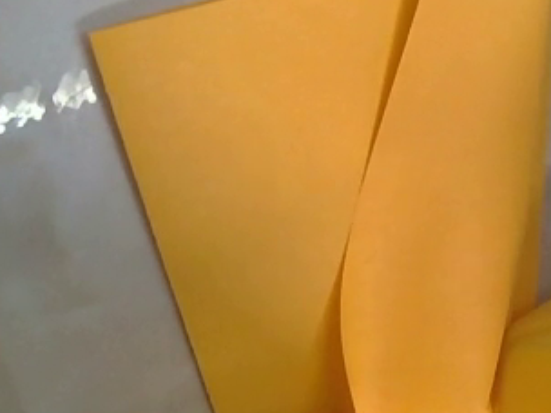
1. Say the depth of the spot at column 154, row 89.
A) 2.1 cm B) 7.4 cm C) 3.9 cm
B
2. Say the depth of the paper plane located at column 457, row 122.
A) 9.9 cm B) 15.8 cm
A
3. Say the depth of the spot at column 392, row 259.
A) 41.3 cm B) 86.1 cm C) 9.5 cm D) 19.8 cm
C
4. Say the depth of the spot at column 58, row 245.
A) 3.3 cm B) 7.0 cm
B
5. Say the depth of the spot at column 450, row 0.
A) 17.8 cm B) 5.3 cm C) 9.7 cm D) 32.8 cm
C
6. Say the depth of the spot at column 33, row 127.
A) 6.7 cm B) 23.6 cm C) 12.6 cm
A
